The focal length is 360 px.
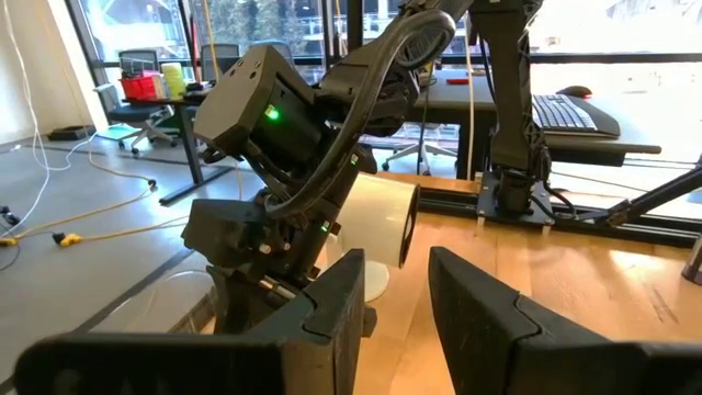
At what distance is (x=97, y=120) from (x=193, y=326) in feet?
15.507

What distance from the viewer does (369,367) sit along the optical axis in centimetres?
38.6

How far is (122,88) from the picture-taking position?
2.309m

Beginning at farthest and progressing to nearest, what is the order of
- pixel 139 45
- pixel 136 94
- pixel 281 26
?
pixel 139 45, pixel 281 26, pixel 136 94

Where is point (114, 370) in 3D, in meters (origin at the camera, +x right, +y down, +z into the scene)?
(-0.025, 0.018, 0.037)

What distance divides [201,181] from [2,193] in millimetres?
1562

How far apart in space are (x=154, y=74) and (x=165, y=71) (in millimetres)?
143

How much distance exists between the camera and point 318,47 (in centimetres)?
338.0

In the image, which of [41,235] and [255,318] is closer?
[255,318]

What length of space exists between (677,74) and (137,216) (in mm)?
4149

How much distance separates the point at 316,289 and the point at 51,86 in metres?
5.039

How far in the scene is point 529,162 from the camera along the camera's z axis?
1.881ft

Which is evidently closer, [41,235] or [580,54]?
[41,235]

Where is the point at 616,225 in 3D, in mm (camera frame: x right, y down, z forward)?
(429, 40, 575)

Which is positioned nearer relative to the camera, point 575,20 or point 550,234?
point 550,234

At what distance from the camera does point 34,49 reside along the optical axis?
3576mm

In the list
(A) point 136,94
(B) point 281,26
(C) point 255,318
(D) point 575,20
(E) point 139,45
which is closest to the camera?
(C) point 255,318

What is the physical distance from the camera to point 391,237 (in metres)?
0.406

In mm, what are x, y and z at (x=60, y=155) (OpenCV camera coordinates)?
(-3072, -480, 3680)

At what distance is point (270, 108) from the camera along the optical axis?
22.8 centimetres

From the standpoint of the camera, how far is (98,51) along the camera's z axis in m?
3.961

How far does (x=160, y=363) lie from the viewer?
0.036 m

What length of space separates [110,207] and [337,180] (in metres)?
2.950
